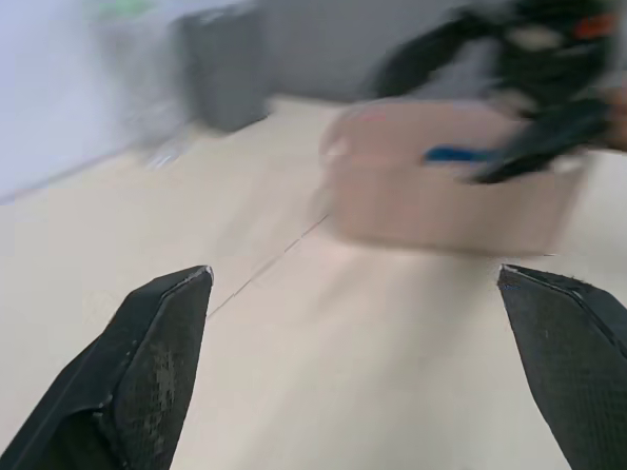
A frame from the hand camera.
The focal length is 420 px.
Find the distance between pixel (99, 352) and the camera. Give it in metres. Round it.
roughly 0.06 m
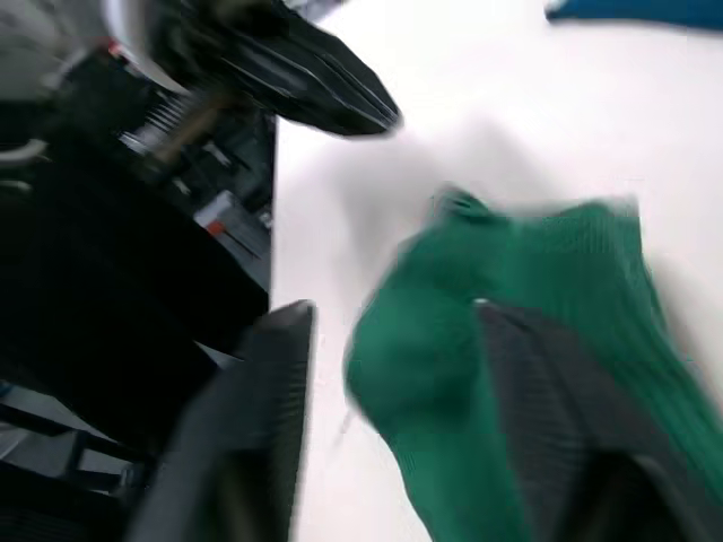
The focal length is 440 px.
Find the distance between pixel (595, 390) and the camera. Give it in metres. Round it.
roughly 0.06 m
